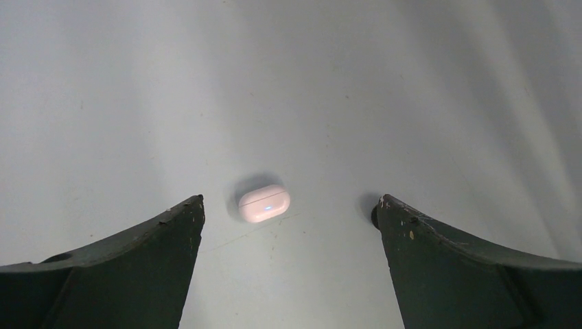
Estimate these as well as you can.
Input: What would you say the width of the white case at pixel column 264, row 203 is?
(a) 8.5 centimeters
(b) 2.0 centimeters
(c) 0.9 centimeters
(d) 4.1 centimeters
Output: d
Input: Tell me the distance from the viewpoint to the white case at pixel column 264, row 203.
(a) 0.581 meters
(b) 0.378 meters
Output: b
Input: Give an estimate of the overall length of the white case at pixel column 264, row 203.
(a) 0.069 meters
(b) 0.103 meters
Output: a
